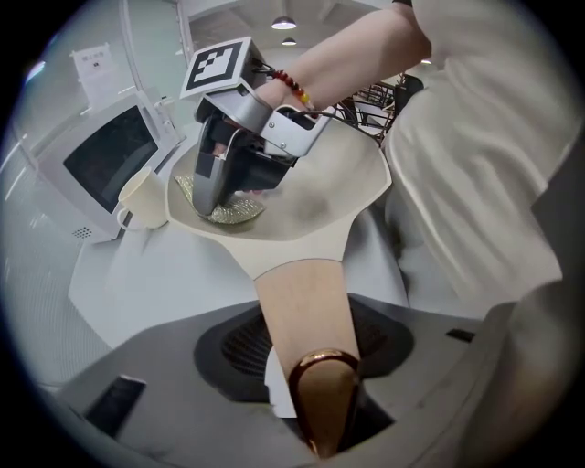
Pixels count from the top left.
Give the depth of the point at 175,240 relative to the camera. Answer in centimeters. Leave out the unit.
18.2
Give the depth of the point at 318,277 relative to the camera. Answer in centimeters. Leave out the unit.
9.2
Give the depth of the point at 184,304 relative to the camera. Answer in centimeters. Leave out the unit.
13.7
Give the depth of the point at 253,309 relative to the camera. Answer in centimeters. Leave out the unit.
8.4
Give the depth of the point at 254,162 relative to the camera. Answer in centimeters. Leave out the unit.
14.3
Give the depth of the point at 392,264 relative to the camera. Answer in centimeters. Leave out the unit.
17.4
